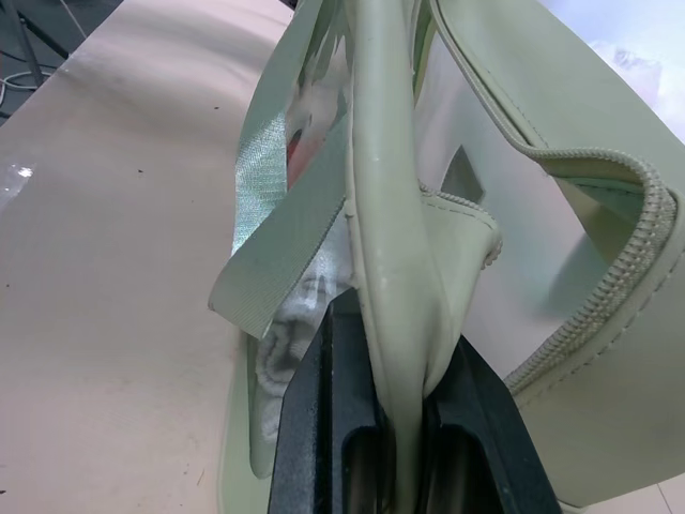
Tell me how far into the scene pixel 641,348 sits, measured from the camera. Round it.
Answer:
7 centimetres
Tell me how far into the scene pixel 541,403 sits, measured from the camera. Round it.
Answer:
9 centimetres
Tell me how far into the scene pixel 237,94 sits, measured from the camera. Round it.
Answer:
34 centimetres
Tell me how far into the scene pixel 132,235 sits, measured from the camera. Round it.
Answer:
22 centimetres
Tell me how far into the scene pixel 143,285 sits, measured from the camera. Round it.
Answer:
20 centimetres
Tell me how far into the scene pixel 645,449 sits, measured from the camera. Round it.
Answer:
9 centimetres
